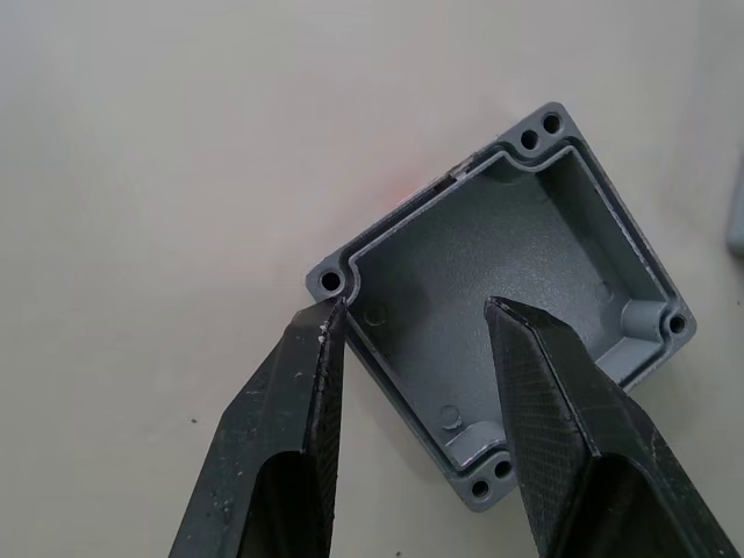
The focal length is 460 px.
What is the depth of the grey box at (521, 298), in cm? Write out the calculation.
True size: about 7.7 cm
Edges: (388, 396), (631, 219)
Size in pixels = sqrt((631 - 388)^2 + (396 - 219)^2) = 301 px
Depth = focal length * true size / size in pixels = 460 * 7.7 / 301 = 11.8 cm
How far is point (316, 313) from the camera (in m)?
0.08
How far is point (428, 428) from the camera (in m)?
0.11
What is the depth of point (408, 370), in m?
0.12
